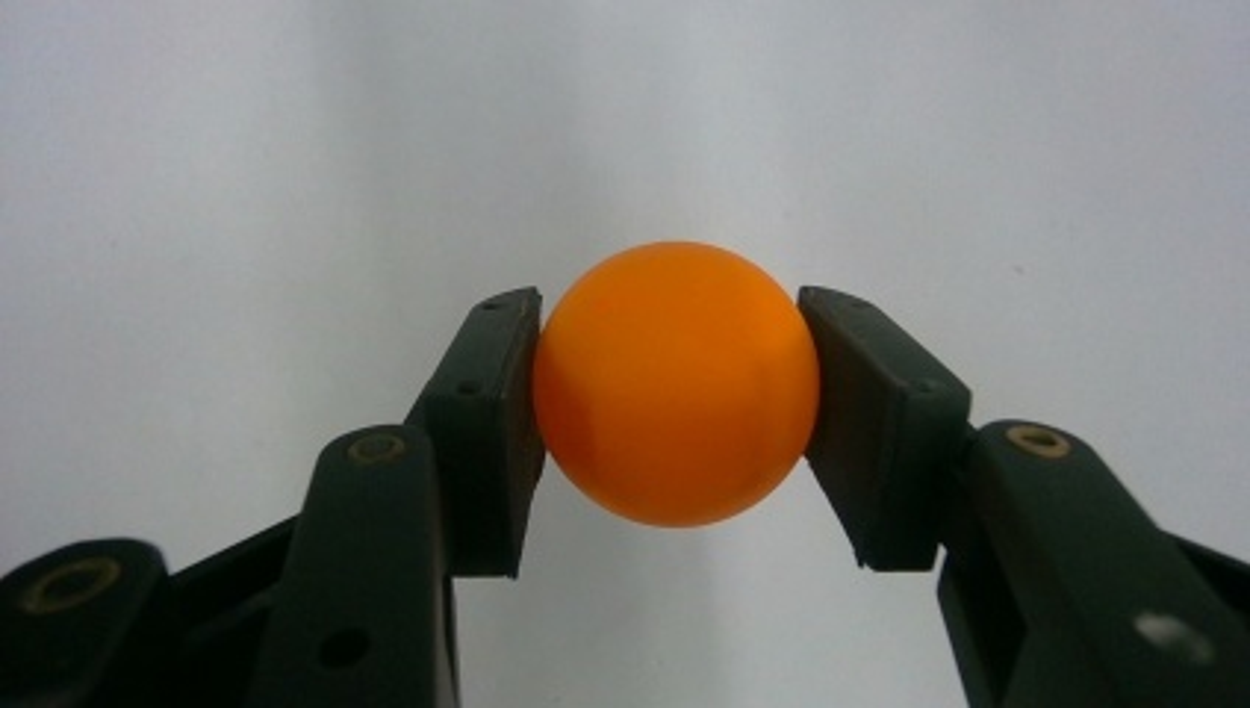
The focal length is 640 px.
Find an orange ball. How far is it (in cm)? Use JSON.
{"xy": [673, 358], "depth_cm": 8.3}
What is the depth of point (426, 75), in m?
0.20
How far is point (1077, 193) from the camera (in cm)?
18.7
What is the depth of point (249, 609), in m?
0.06
